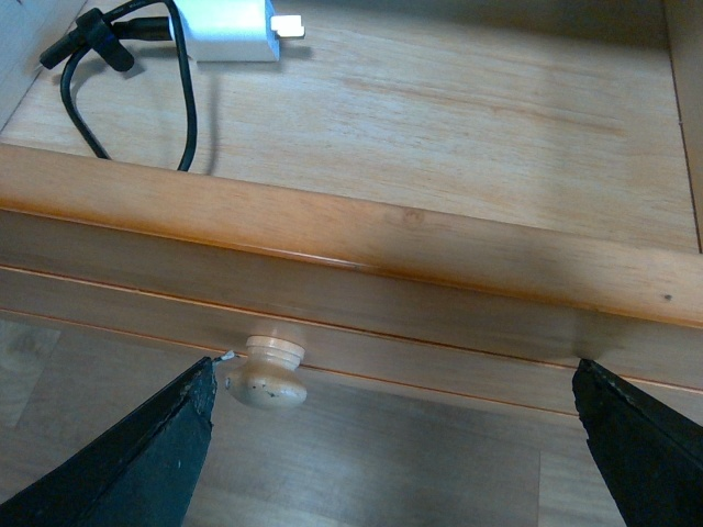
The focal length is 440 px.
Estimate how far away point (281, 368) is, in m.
0.113
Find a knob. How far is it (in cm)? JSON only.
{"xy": [266, 374], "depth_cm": 10.7}
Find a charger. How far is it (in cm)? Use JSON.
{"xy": [225, 26], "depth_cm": 19.0}
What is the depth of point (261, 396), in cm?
10.8
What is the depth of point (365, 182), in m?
0.189
